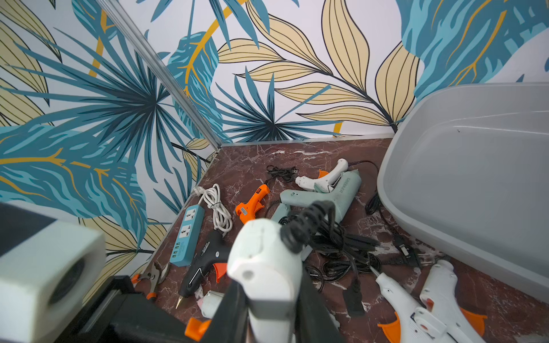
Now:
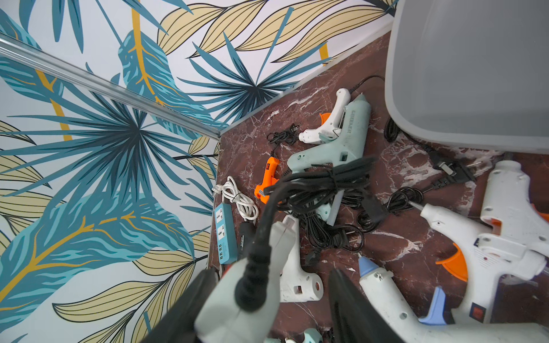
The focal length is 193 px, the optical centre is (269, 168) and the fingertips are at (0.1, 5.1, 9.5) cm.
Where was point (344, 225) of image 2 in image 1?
[310, 267]
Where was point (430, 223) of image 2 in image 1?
[382, 288]
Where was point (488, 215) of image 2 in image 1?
[426, 295]
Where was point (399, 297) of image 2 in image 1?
out of view
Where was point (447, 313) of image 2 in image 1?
out of view
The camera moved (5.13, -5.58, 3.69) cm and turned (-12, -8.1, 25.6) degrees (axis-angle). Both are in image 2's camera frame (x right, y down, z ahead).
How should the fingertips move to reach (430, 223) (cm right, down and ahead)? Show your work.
Same point in image 1: (382, 288)
Lens distortion: small, but non-square pixels can throw off triangulation
Depth ≈ 25.7 cm
Right of the camera ≈ 21.5 cm
Down from the camera ≈ 6.8 cm
From the fingertips = (right, down, depth) − fingertips = (21.5, 6.8, 25.7) − (0.1, 5.1, 9.5) = (21.4, 1.7, 16.2) cm
Would closing now pinch that exact spot? no
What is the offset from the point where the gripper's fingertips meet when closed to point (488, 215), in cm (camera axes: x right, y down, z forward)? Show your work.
Same point in image 1: (426, 295)
Lens distortion: small, but non-square pixels can throw off triangulation
Depth ≈ 21.1 cm
Right of the camera ≈ 24.0 cm
Down from the camera ≈ 4.8 cm
From the fingertips = (right, down, depth) − fingertips = (24.0, 4.8, 21.1) − (0.1, 5.1, 9.5) = (23.9, -0.3, 11.6) cm
Would closing now pinch that exact spot? no
